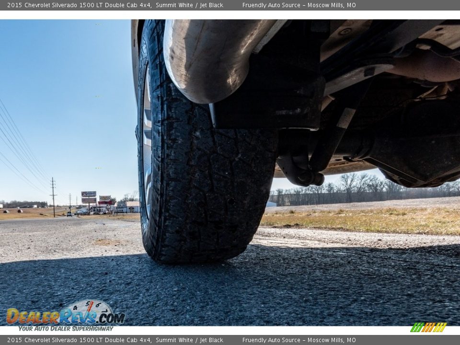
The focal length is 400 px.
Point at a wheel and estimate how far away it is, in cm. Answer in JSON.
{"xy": [194, 170], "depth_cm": 95.3}
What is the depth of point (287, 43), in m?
0.742
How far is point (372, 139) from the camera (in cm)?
123.0
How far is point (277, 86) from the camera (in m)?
0.741
